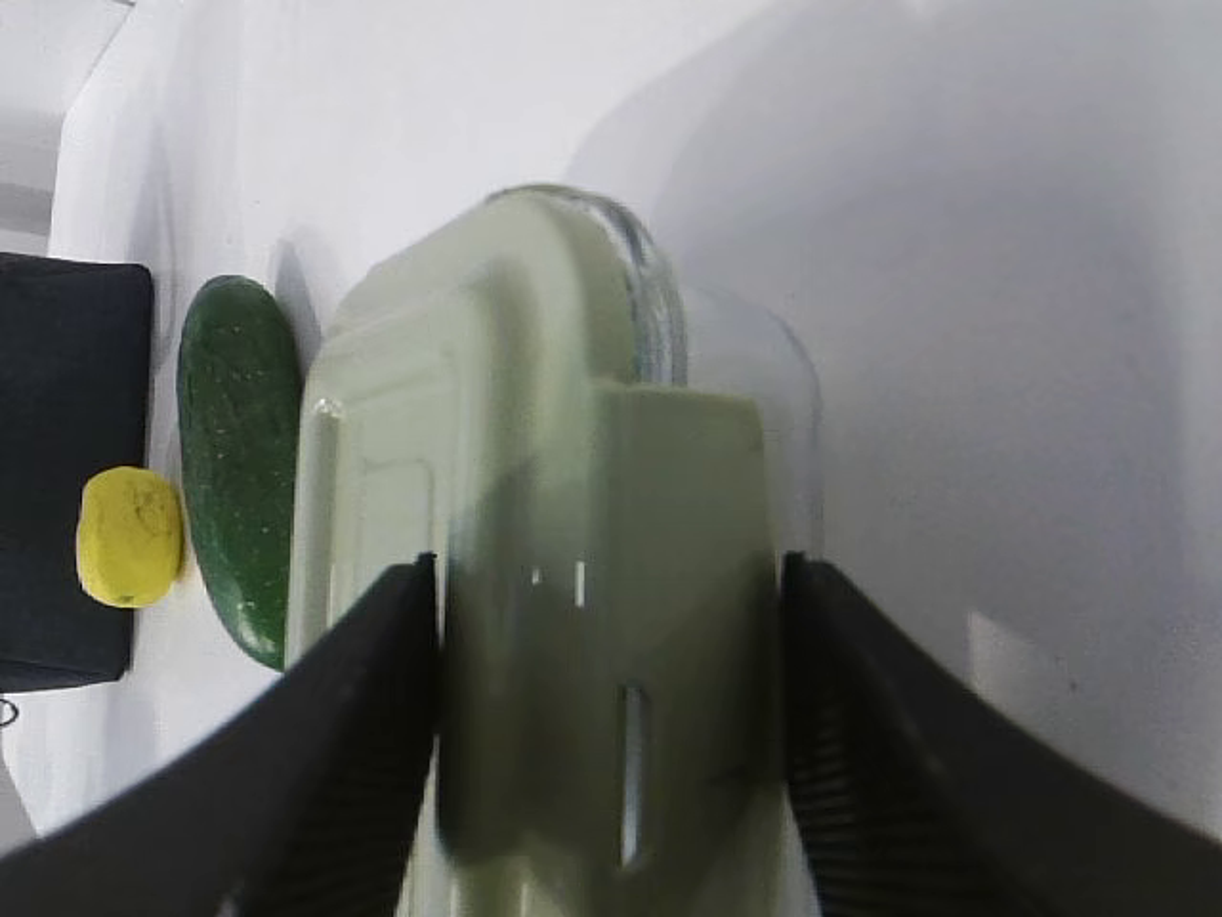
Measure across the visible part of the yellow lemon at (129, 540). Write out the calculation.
Physical size ≈ 6.4 cm
Opposite edges: (129, 469), (129, 606)
Size in pixels = 606 − 469 = 137 px
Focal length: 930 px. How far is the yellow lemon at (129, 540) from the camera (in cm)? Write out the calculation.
Depth = focal length × physical size / size in pixels = 930 × 6.4 / 137 = 43.4 cm
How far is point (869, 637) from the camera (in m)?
0.10
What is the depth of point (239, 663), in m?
0.37
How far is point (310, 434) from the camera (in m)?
0.16
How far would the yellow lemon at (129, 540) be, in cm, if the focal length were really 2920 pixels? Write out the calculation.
Depth = focal length × physical size / size in pixels = 2920 × 6.4 / 137 = 136.4 cm
